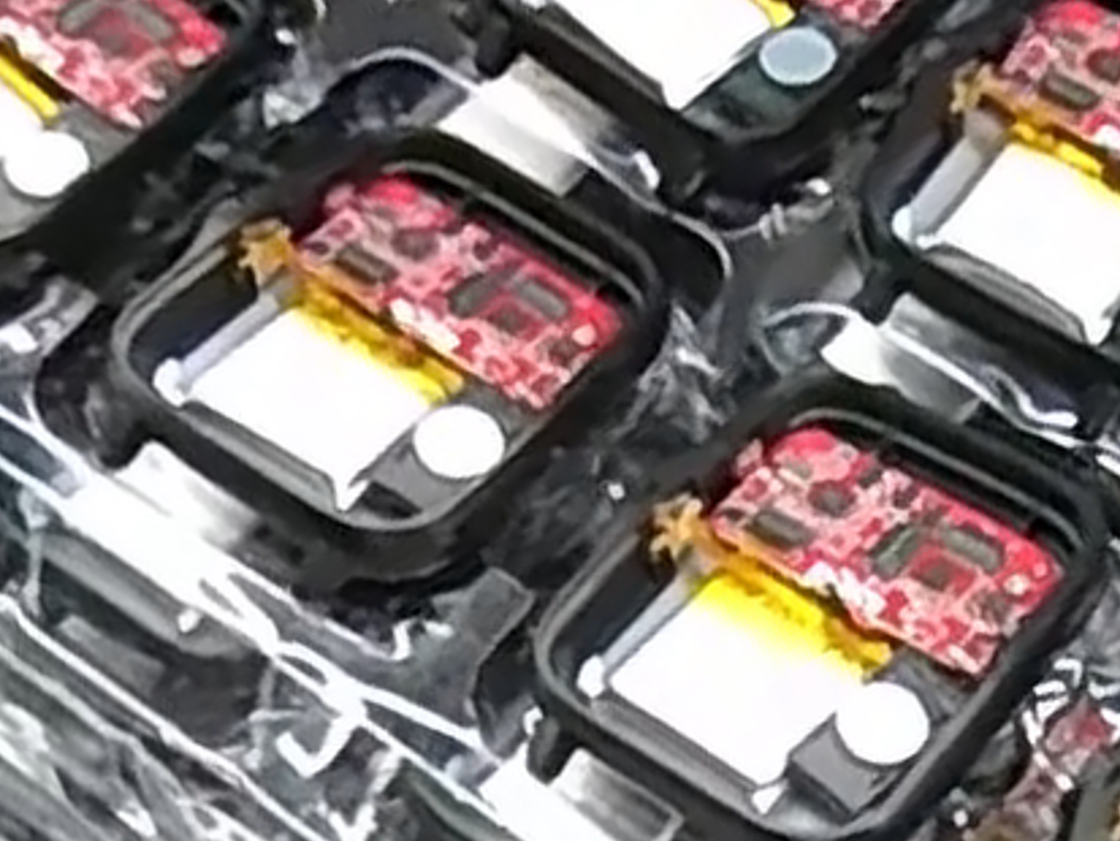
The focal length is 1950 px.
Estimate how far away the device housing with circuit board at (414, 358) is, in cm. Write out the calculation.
Opposite edges: (593, 213), (294, 579)
Physical size ≈ 4.3 cm
Apparent size = √((593 − 294)² + (579 − 213)²) = 473 px
Distance = focal length × physical size / apparent size = 1950 × 4.3 / 473 = 17.7 cm
